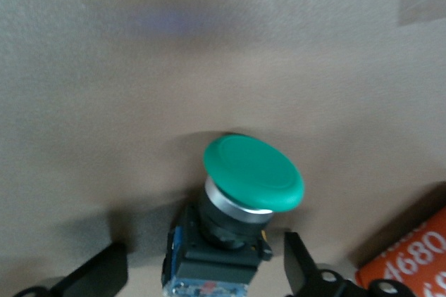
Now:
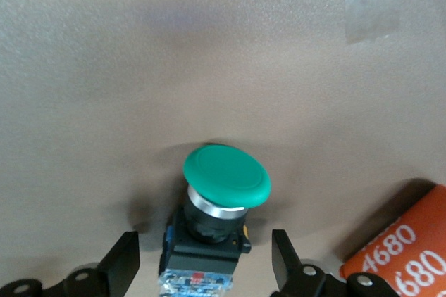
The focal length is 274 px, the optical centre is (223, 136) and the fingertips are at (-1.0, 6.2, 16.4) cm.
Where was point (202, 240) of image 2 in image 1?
[218, 245]
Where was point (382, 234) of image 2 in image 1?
[406, 240]
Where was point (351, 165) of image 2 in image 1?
[381, 165]
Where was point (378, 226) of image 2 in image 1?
[397, 231]
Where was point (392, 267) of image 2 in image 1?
[419, 277]
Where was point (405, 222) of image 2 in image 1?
[433, 229]
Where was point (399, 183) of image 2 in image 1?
[428, 186]
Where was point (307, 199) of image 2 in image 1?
[329, 200]
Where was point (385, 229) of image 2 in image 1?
[407, 235]
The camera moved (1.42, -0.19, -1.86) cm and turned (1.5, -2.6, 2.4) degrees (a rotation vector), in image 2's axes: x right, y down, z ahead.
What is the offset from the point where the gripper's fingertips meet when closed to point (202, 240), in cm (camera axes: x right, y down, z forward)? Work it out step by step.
In image 1: (218, 245)
Lens distortion: small
With the camera's turn undone = (218, 245) rotated by (-1.5, 2.6, -2.4) degrees = (235, 253)
Parallax in x = 235 - 202 = 33 px
Pixels from centre = 235 - 223 = 12 px
Depth = (focal length * move right - pixels from centre * move ahead) / parallax = (274 * 1.42 - 12 * (-1.86)) / 33 = (389.08 - (-22.32)) / 33 = 411.4 / 33 = 12.5 cm
Right of the camera = (x - centre x) * depth / focal length = (202 - 223) * 12.5 / 274 = -1.0 cm
Down from the camera = (y - centre y) * depth / focal length = (240 - 136) * 12.5 / 274 = 4.7 cm
From the fingertips = (right, down, depth) - fingertips = (-1.0, 4.7, 12.5) - (-1.0, 6.2, 16.4) = (0.0, -1.5, -3.9) cm
Between the fingers? no
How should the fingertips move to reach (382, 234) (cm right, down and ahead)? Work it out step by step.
In image 1: (406, 240)
Lens distortion: small
With the camera's turn undone = (406, 240) rotated by (-1.5, 2.6, -2.4) degrees = (431, 243)
Parallax in x = 431 - 382 = 49 px
Pixels from centre = 431 - 223 = 208 px
Depth = (focal length * move right - pixels from centre * move ahead) / parallax = (274 * 1.42 - 208 * (-1.86)) / 49 = (389.08 - (-386.88)) / 49 = 775.96 / 49 = 15.8 cm
Right of the camera = (x - centre x) * depth / focal length = (382 - 223) * 15.8 / 274 = 9.2 cm
Down from the camera = (y - centre y) * depth / focal length = (234 - 136) * 15.8 / 274 = 5.7 cm
From the fingertips = (right, down, depth) - fingertips = (9.2, 5.7, 15.8) - (-1.0, 6.2, 16.4) = (10.2, -0.5, -0.6) cm
Between the fingers? no
